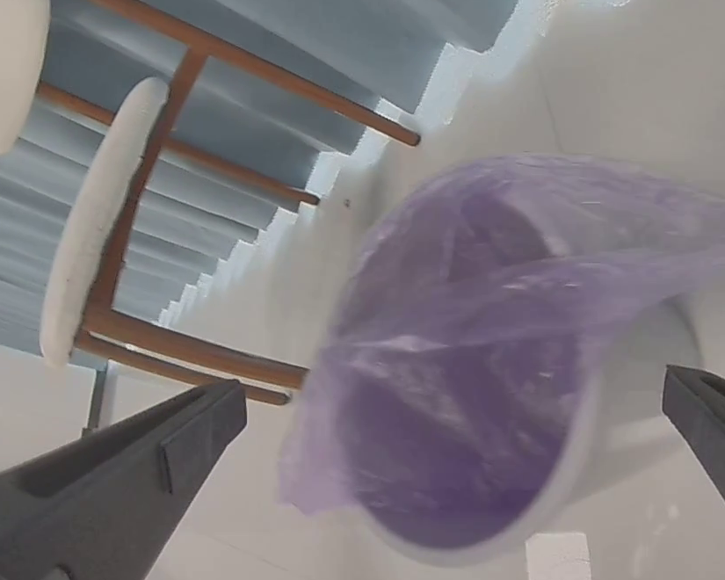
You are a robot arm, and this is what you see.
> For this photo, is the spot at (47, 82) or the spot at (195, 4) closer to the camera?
the spot at (195, 4)
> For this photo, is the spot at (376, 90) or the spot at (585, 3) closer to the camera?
the spot at (585, 3)
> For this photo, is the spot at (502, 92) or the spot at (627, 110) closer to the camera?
the spot at (627, 110)
